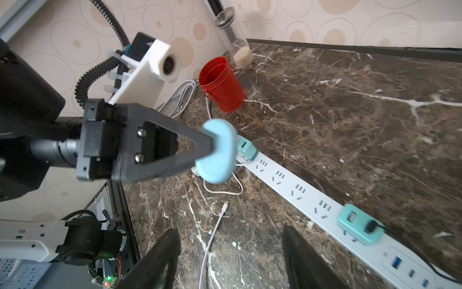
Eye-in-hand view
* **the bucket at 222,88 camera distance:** 430 mm
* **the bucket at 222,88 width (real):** 96 mm
